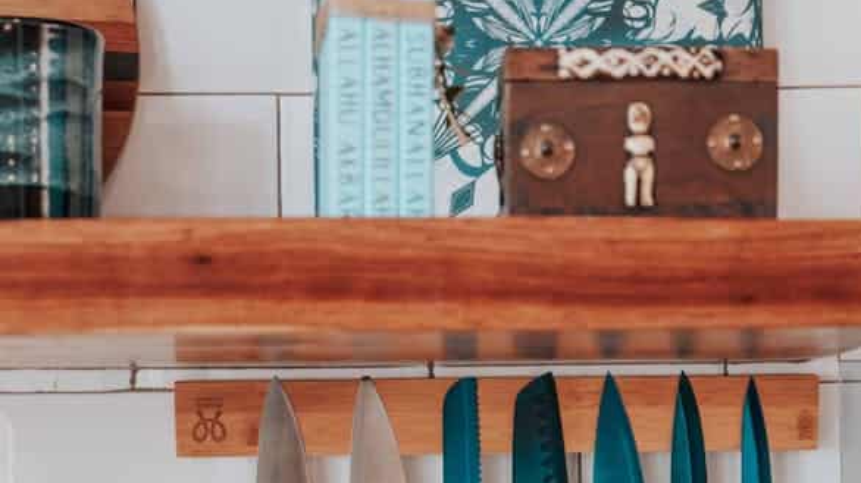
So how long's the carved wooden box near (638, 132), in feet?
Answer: Approximately 0.6 ft
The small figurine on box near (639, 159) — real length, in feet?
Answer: Approximately 0.2 ft
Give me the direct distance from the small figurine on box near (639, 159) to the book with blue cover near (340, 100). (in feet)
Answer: Approximately 0.6 ft
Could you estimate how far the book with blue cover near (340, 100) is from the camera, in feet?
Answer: Approximately 5.3 ft
